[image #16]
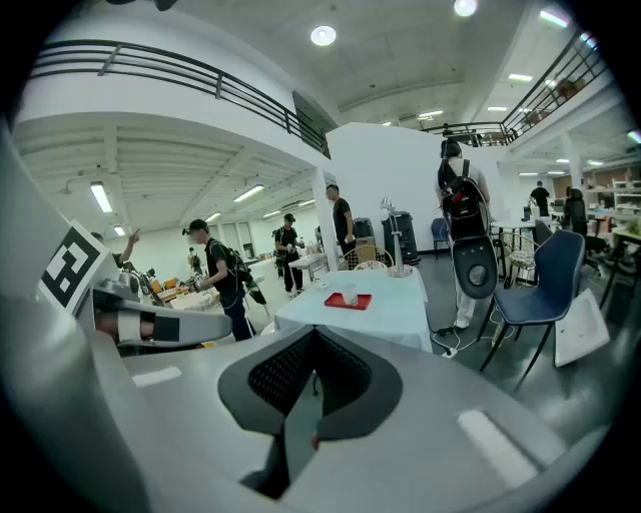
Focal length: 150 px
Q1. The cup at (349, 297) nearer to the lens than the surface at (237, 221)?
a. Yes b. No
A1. a.

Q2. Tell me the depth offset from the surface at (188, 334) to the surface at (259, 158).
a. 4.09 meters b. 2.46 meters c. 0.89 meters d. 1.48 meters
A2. b.

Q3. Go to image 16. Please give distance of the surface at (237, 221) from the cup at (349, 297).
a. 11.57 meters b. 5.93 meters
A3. b.

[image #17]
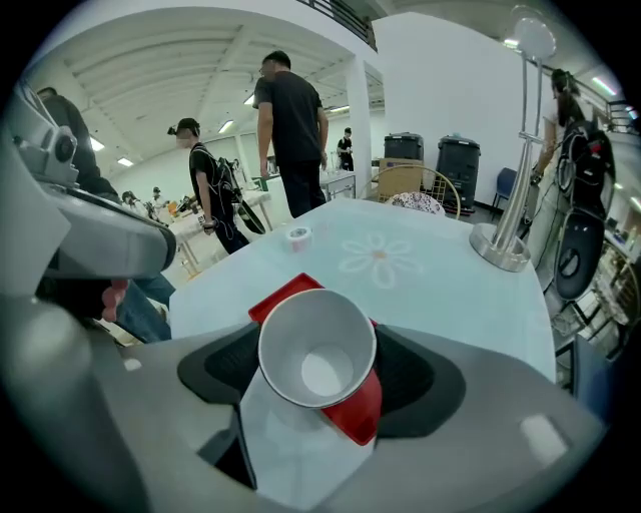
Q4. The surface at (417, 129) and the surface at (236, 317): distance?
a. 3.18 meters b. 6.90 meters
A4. a.

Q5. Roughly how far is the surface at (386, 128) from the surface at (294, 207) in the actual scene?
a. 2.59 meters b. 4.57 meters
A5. a.

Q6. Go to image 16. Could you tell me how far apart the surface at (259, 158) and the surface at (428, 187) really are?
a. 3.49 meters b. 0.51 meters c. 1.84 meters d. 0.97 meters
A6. a.

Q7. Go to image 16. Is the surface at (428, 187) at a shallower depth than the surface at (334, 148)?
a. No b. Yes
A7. b.

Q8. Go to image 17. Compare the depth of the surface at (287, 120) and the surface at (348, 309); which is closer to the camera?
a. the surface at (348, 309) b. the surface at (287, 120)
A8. a.

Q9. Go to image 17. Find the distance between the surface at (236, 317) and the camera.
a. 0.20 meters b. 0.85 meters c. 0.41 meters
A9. a.

